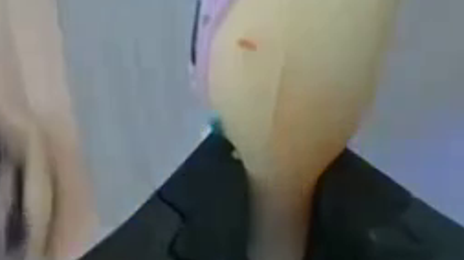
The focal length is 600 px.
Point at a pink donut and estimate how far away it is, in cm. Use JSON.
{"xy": [292, 32], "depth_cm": 8.2}
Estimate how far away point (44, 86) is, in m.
0.30
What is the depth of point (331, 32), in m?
0.08
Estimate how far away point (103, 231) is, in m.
0.28
